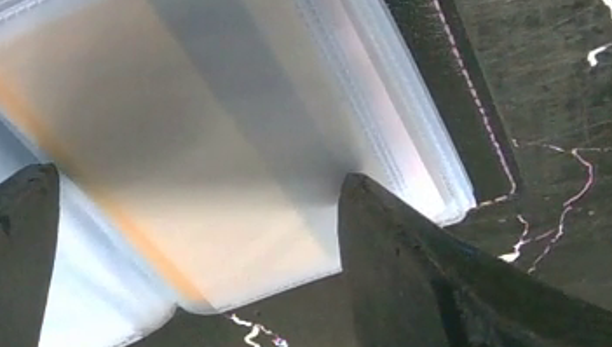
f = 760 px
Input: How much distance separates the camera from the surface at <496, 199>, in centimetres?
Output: 17.6 centimetres.
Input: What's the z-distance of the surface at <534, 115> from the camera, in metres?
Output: 0.158 metres.
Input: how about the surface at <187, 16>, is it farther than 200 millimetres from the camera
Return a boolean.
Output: False
